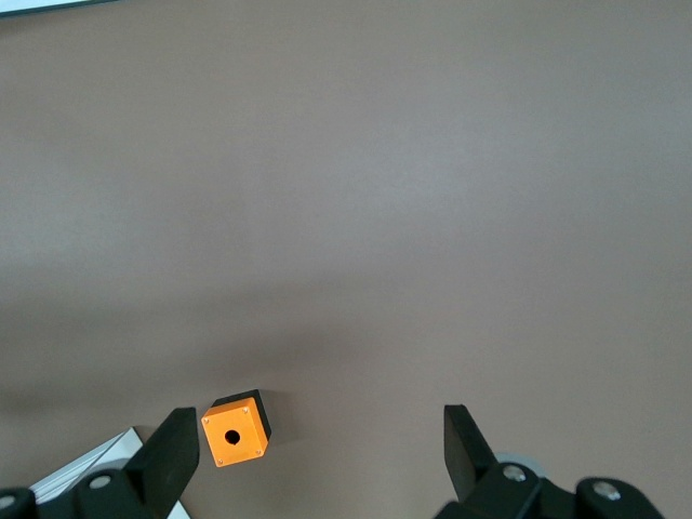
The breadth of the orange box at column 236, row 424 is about 8.8 centimeters.
